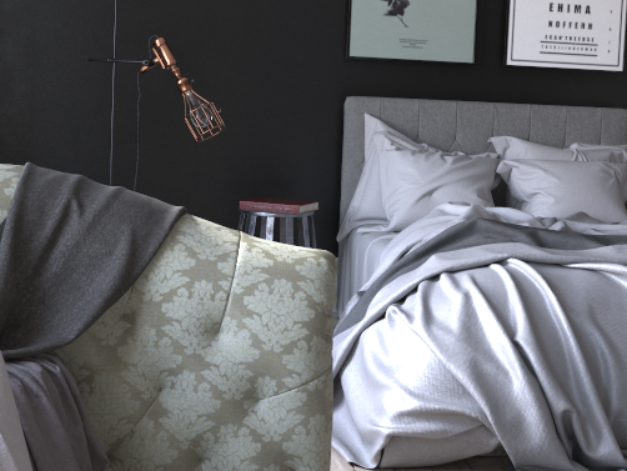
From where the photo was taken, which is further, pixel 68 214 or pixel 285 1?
pixel 285 1

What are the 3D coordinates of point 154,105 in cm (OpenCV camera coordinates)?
(-91, -75, 643)

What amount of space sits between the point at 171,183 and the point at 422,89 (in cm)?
159

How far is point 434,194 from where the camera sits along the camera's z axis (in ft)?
19.5

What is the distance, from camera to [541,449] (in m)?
3.75

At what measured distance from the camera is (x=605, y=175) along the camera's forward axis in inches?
243

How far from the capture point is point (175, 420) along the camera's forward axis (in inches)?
97.3

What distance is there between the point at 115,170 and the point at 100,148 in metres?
0.15

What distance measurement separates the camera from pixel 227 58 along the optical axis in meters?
6.45

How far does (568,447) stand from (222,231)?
1.80 meters

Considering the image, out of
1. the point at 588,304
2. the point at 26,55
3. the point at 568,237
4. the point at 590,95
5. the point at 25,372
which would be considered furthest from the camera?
the point at 590,95

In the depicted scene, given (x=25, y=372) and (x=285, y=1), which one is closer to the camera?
(x=25, y=372)

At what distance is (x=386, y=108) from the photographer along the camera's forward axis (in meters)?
6.45

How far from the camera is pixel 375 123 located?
636cm

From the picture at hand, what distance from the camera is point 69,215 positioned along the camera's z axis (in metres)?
2.45

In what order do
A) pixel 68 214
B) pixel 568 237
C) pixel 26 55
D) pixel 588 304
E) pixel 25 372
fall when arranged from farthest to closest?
pixel 26 55 → pixel 568 237 → pixel 588 304 → pixel 68 214 → pixel 25 372

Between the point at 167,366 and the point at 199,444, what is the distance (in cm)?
18

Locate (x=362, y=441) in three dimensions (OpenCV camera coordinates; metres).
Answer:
(0.18, 0.75, 4.12)

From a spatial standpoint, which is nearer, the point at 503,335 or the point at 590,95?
the point at 503,335

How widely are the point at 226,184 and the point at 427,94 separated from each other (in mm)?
1317

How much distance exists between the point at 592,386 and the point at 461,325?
510mm

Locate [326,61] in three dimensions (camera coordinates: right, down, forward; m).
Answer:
(0.08, -1.03, 6.52)

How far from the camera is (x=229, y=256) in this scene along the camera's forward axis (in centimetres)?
256
